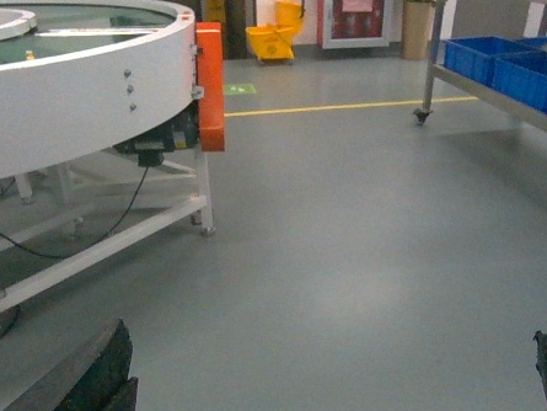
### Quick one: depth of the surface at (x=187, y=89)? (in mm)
1587

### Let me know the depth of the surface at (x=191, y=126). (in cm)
168.1

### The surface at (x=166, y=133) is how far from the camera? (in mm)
1677

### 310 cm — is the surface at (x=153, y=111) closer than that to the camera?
yep

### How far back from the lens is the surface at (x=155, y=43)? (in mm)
1375

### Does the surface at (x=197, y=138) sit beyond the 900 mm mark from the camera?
yep

